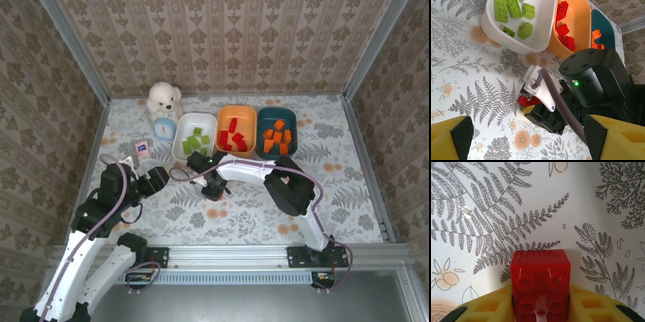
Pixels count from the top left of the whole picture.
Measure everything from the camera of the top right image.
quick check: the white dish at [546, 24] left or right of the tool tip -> Pretty sure it's right.
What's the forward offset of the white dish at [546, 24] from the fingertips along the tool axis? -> 12.9in in the pointing direction.
